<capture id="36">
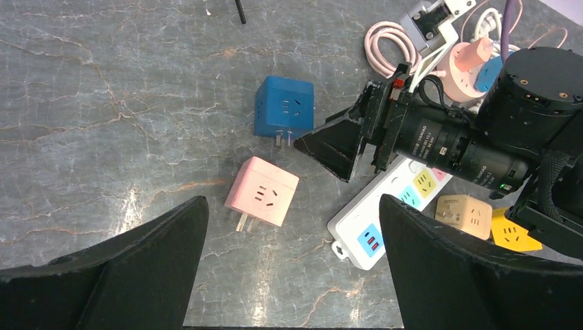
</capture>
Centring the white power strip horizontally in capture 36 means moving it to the left.
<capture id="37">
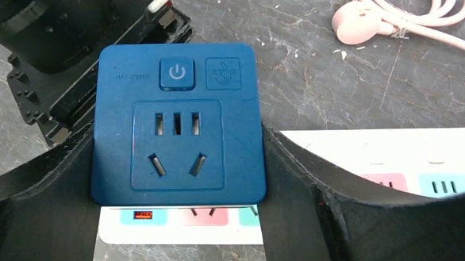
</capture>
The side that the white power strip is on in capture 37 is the right.
